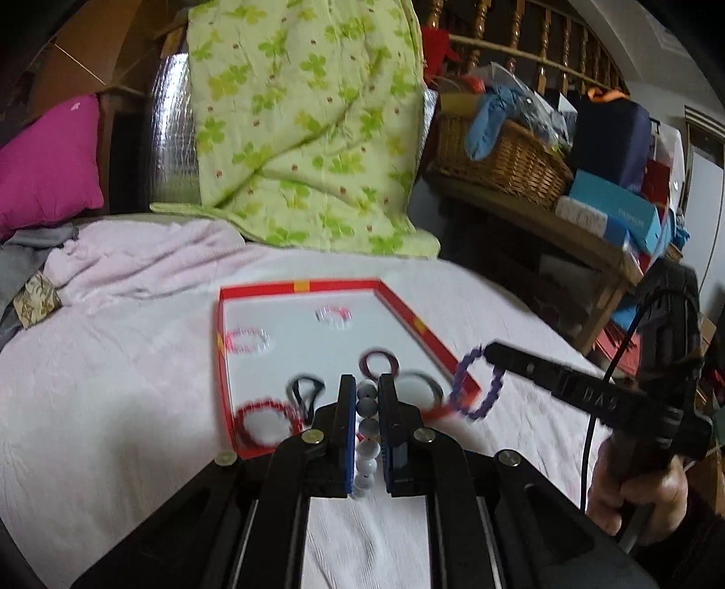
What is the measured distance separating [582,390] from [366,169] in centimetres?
88.7

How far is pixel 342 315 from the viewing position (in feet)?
1.33

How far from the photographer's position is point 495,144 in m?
0.60

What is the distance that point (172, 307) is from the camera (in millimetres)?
358

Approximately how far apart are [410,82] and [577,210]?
69.3 cm

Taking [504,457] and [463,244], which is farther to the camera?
[463,244]

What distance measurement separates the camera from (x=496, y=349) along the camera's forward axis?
18.1cm

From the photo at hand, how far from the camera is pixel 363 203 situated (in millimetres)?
802

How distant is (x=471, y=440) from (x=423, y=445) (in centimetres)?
23.3

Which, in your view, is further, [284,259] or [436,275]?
[436,275]

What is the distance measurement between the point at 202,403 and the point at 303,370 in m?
0.12

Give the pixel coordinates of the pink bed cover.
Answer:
(113, 407)

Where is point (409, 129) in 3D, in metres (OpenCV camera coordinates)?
(0.168, -0.642, 0.824)

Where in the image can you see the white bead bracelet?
[367, 435]

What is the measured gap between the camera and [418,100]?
0.77 metres

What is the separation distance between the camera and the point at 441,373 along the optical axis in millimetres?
343

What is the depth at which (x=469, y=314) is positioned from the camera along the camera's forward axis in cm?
51.5

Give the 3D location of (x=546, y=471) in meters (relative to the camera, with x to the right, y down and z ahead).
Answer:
(0.209, 0.182, 0.225)

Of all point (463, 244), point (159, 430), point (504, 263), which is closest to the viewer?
point (159, 430)
